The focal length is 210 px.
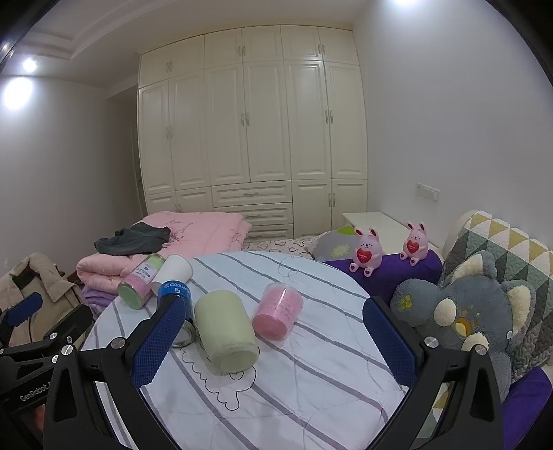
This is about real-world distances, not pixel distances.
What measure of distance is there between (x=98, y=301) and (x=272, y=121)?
1.96 meters

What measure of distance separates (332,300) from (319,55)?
7.333ft

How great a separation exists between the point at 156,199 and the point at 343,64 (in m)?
2.40

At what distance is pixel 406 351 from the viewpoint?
0.06 metres

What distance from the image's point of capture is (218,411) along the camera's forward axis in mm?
178

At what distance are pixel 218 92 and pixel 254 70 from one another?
1.347ft

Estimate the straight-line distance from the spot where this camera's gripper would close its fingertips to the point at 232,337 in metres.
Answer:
0.14

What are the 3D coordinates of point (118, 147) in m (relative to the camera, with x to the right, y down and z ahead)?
(-2.413, -1.406, 2.474)

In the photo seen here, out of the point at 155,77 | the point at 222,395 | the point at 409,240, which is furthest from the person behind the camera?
the point at 155,77

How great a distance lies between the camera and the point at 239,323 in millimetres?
250

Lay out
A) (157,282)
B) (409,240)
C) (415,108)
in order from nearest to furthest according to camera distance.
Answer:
(157,282)
(409,240)
(415,108)

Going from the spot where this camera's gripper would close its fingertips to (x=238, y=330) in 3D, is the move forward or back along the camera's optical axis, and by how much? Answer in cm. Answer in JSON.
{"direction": "forward", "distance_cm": 11.0}

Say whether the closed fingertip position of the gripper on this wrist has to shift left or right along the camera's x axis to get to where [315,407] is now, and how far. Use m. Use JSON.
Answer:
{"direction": "right", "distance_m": 0.046}

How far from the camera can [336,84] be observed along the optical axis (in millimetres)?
1612

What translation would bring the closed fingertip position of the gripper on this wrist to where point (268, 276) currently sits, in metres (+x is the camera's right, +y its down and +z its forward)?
(-0.009, 0.049, 0.330)

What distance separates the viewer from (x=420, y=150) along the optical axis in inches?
40.89

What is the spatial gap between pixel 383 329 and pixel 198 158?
2121mm

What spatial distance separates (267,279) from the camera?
0.45 metres

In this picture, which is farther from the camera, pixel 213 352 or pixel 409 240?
pixel 409 240

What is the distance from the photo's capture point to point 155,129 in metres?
1.75

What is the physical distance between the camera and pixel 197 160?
1895 mm

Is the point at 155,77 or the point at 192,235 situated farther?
the point at 155,77

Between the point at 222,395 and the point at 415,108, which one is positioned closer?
the point at 222,395

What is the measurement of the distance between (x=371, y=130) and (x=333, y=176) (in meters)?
0.60

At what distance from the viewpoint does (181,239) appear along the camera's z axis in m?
1.15

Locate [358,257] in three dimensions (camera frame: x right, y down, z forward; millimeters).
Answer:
(297, 71, 696)

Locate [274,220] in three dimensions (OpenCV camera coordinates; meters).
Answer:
(0.024, -0.164, 2.115)
